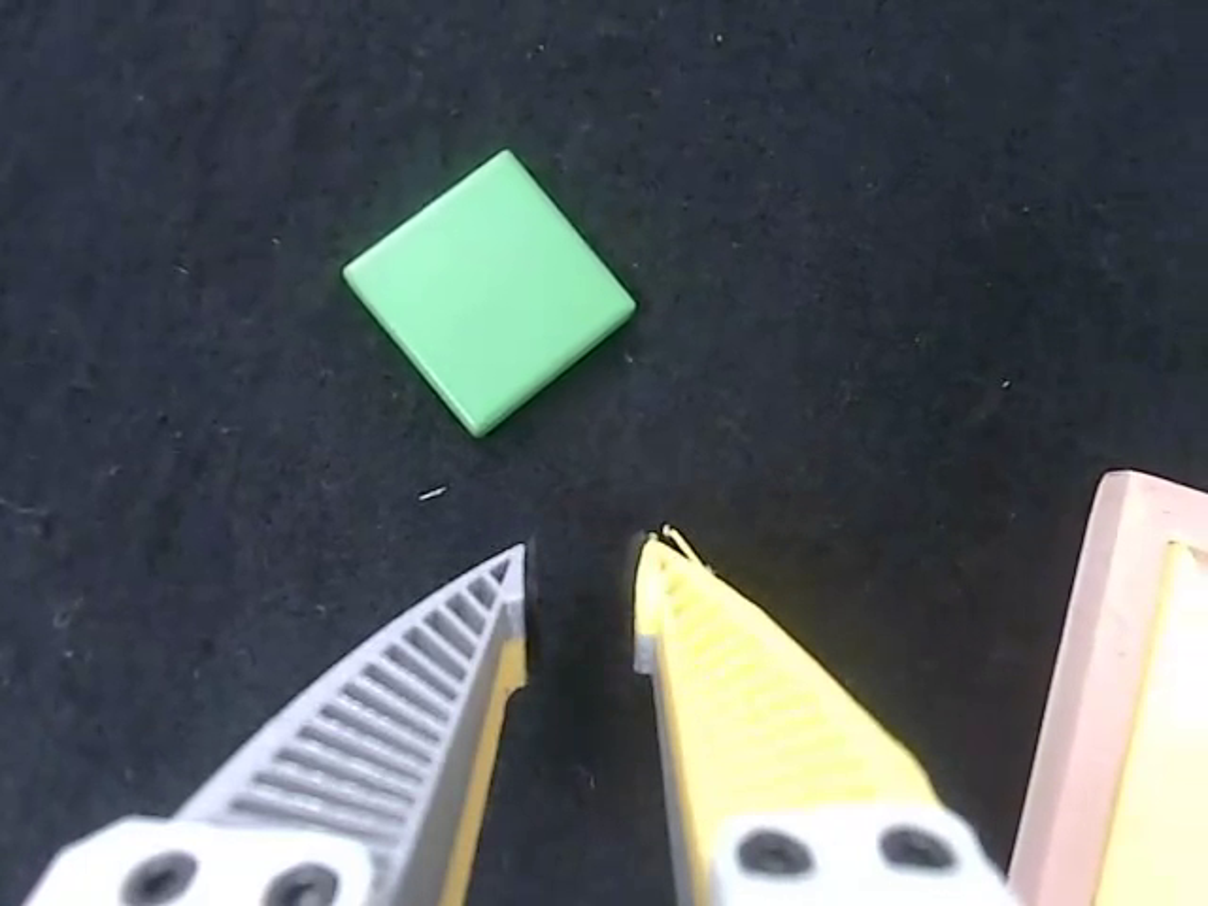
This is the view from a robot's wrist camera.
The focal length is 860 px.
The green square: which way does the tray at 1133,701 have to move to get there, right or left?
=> left
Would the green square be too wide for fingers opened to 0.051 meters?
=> no
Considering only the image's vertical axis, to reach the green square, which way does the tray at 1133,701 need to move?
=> up
